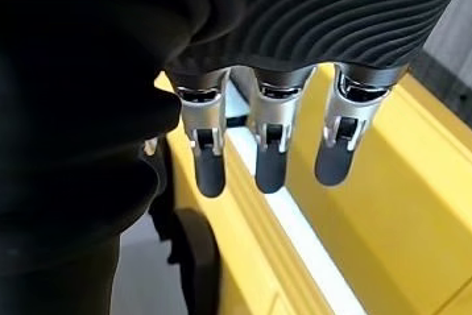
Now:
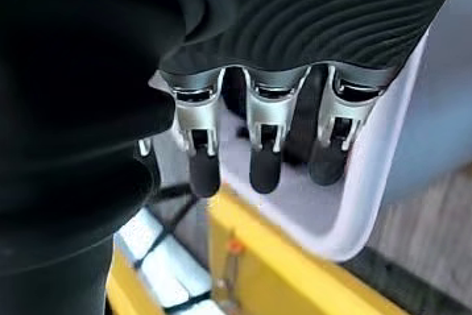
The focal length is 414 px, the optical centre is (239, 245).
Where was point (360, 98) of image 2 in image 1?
on the gripper
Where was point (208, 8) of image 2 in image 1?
on the gripper
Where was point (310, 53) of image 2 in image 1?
on the gripper
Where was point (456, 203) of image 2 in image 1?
out of view
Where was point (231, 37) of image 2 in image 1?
on the gripper
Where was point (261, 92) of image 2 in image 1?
on the gripper
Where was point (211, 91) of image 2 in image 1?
on the gripper
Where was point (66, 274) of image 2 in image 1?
on the gripper
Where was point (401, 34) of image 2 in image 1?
on the gripper
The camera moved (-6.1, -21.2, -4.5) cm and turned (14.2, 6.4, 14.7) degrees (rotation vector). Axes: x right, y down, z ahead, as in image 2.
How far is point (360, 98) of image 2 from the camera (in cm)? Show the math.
In image 1: it moves with the camera, so can't triangulate
Depth by eye ≈ 12.9 cm
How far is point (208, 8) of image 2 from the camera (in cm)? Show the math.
In image 1: it moves with the camera, so can't triangulate
Depth by eye ≈ 6.6 cm
